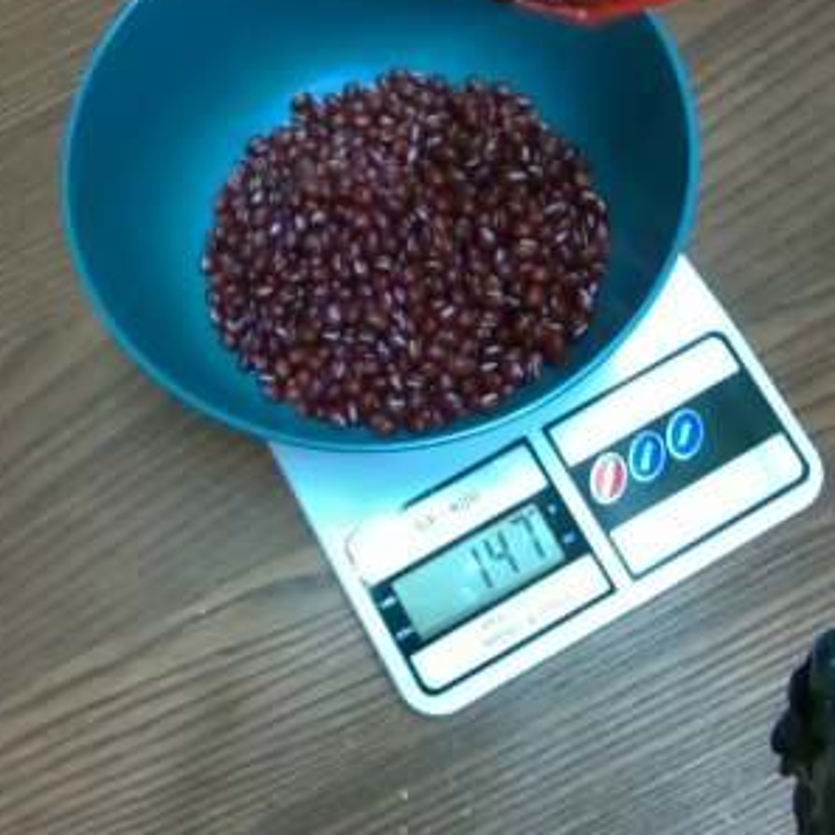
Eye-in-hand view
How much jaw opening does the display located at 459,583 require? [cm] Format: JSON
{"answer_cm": 2.2}
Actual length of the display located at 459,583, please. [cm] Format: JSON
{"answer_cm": 5.1}
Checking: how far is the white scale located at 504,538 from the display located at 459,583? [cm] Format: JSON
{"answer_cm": 2.0}
